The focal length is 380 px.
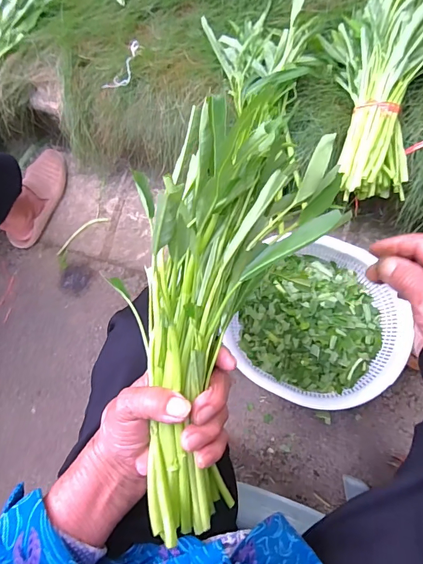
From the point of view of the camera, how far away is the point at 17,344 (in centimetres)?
84.2

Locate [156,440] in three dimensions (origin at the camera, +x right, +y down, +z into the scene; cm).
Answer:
(-4.3, 12.4, 29.6)

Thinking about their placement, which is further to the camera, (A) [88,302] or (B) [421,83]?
(A) [88,302]

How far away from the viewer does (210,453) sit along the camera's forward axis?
0.291 m

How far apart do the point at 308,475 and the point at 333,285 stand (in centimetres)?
35.8

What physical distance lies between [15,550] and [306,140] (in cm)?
63.4

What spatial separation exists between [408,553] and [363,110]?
0.578 m

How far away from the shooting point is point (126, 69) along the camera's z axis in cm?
69.1

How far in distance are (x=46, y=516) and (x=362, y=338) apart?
58.1 centimetres

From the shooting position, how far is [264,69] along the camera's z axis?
2.103 feet

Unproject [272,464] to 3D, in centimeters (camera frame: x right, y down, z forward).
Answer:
(11.7, 34.9, 71.8)

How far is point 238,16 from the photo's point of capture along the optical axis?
29.10 inches

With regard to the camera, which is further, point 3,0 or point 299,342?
point 3,0

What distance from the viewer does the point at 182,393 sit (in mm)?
290

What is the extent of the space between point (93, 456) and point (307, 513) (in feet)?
0.961

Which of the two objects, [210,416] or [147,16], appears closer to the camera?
[210,416]

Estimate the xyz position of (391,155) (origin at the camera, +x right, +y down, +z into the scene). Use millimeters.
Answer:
(283, -198, 610)

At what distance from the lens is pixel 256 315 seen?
72.9cm

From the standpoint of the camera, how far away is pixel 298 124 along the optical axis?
0.651m

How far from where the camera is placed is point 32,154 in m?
0.903

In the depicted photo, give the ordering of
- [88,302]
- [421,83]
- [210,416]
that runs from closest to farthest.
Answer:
[210,416], [421,83], [88,302]

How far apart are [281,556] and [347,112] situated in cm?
62.4

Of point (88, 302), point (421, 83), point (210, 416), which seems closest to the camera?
point (210, 416)
